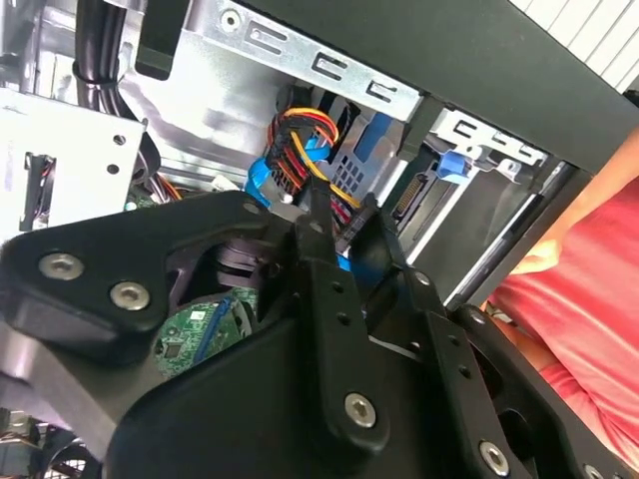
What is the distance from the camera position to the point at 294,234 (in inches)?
4.58

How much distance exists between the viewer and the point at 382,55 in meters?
0.126

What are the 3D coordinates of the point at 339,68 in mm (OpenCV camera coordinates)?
(7, -53, 124)

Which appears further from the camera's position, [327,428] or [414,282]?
[414,282]

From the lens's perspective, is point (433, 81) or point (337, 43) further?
point (433, 81)

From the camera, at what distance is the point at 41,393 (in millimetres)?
64

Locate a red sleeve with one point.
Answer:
(589, 300)

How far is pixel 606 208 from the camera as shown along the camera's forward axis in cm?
61.5

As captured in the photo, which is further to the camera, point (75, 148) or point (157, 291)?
point (75, 148)

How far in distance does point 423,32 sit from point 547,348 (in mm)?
761

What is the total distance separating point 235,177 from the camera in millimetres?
331

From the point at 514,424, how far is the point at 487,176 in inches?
7.62

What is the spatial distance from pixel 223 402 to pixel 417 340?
52mm

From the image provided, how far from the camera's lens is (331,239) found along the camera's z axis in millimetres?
119

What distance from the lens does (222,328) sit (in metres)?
0.386

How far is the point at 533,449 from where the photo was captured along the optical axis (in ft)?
0.278

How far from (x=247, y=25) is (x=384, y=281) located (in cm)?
8.6

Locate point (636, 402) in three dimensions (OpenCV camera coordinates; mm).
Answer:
(483, 250, 593)
